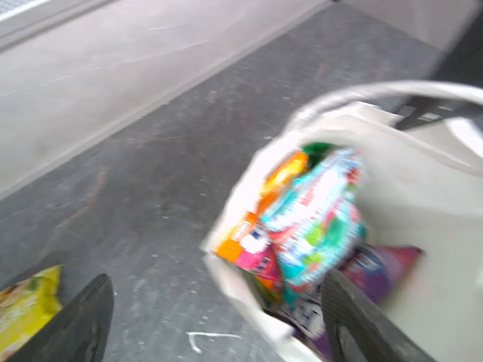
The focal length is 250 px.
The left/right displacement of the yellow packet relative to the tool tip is 25.3 cm left.
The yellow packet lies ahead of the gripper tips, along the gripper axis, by 13.3 cm.
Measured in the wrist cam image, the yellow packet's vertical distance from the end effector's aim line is 23.4 cm down.
